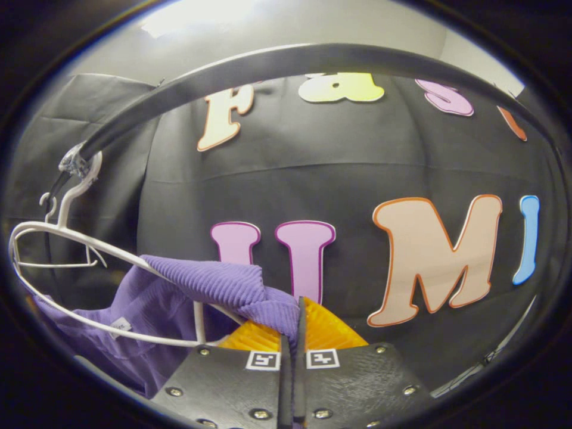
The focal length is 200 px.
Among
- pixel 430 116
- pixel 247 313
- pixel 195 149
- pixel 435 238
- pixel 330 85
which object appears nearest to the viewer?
pixel 247 313

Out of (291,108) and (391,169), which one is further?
(291,108)

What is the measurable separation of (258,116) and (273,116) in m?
0.05

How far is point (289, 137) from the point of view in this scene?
0.43 m

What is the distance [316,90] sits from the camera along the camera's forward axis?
441 mm

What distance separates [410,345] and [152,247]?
779 mm

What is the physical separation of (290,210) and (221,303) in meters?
0.31

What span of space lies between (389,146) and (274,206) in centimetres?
30.4

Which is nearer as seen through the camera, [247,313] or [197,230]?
[247,313]

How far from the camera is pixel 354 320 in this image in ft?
1.08

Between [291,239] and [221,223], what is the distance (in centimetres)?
18.2

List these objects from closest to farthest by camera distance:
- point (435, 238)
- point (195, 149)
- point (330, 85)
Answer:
point (435, 238)
point (330, 85)
point (195, 149)

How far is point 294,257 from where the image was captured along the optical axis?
0.38 m

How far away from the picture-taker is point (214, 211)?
46.2 cm

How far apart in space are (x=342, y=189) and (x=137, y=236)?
2.119ft

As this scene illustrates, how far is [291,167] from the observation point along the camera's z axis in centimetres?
41.2

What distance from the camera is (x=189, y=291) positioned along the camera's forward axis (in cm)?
11.1

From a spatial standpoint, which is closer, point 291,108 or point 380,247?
point 380,247

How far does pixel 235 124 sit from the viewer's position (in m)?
0.49

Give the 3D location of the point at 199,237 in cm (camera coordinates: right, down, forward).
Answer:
(-22.6, 6.7, 46.1)

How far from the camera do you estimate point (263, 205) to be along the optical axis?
42.3cm

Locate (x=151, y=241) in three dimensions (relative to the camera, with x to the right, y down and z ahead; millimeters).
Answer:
(-424, 91, 486)

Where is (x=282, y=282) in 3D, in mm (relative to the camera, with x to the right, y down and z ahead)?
(-8, 167, 387)
